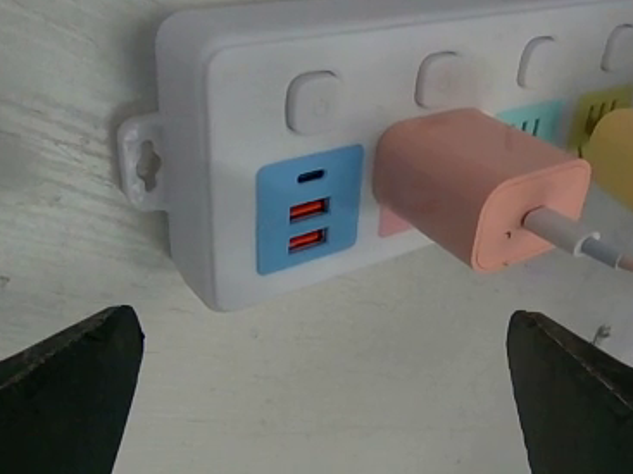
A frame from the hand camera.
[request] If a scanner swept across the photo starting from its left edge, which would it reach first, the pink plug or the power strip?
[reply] the power strip
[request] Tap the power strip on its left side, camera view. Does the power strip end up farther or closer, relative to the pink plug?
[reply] closer
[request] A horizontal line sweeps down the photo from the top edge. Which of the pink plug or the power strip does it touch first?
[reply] the power strip
